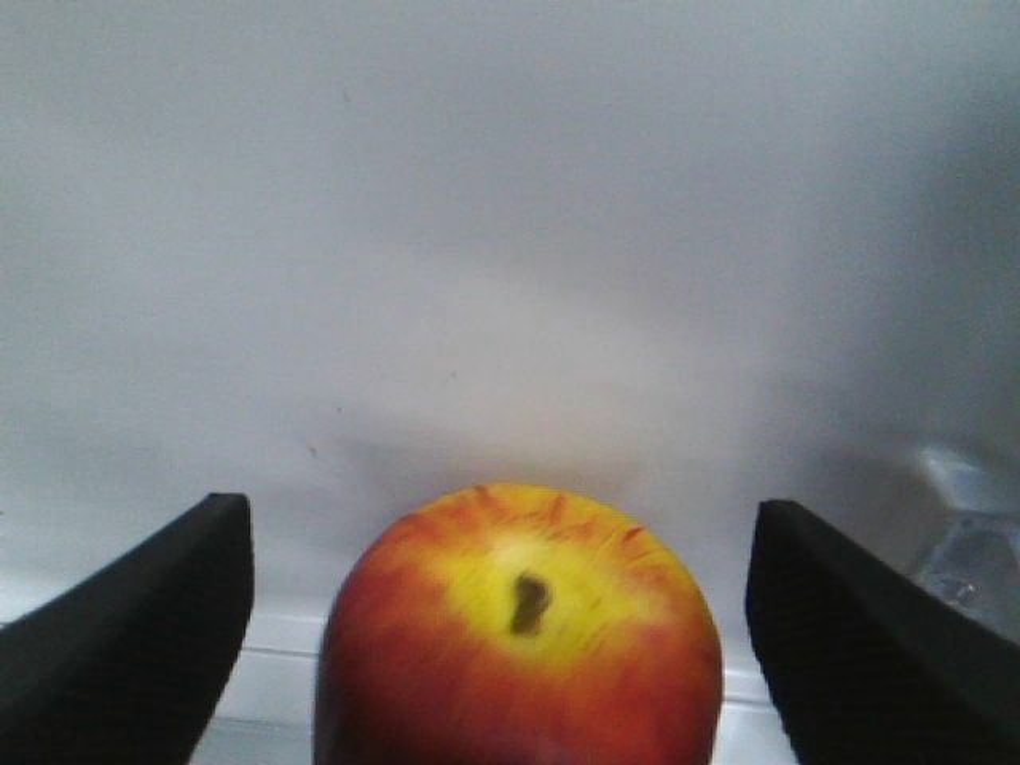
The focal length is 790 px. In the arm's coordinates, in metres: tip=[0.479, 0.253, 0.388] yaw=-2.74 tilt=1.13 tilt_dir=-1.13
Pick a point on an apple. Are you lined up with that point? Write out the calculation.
Apple: at (518, 638)
Spot straight below the gripper: (513, 595)
Error right in the image ≈ 0.001 m
Error up in the image ≈ -0.008 m
Image right, in the arm's axes = (cos(yaw), sin(yaw)) = (cos(-2.74), sin(-2.74)) = (-0.920, -0.391)
Image up, in the arm's axes = (-sin(yaw), cos(yaw)) = (0.391, -0.920)
Move = error right × image right + error up × image up = 0.001 × (-0.920, -0.391) + (-0.008) × (0.391, -0.920) = (-0.004, 0.007) m
New position = tip + move = (0.479, 0.253) + (-0.004, 0.007) = (0.475, 0.260) m
Length of the move = √((-0.004)² + 0.007²) = 0.008 m
Lined up (within 0.02 m)? 0.008 < 0.02, so yes
